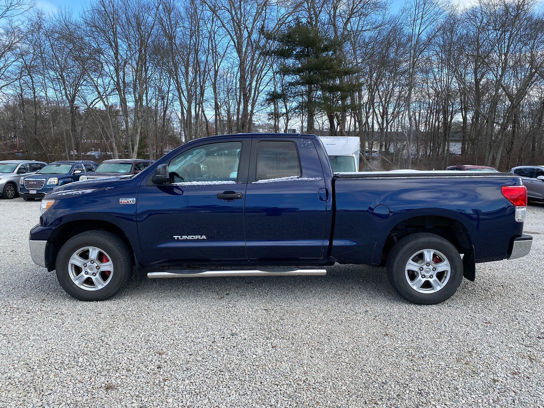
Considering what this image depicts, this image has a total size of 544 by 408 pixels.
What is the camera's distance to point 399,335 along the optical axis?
321 centimetres

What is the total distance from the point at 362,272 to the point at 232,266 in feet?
6.54

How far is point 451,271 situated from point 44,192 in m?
15.2

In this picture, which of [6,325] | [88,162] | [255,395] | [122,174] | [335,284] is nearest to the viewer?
[255,395]

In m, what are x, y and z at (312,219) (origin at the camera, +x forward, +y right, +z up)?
(3.73, 0.46, -0.17)

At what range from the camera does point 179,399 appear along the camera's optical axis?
2.34m

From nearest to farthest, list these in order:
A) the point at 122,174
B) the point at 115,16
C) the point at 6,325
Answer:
the point at 6,325 → the point at 122,174 → the point at 115,16

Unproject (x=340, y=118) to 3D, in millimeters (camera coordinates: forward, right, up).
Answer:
(27688, 5689, 7136)

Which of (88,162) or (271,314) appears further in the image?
(88,162)

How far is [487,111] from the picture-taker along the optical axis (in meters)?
29.0

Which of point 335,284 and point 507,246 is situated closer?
point 507,246

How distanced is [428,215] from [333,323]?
167cm

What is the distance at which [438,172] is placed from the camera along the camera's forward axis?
157 inches

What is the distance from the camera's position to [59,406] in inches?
89.1

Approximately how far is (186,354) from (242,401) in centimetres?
78

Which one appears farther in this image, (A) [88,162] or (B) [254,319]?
(A) [88,162]

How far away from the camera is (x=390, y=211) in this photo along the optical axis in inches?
146

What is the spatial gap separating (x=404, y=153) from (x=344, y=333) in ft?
132

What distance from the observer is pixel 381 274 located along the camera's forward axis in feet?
16.1

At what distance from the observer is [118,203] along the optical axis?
3.74m

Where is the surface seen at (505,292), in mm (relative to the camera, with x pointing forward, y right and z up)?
(4273, 3002, -1136)

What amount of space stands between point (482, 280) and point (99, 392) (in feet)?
15.8

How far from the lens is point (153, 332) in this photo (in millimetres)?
3270
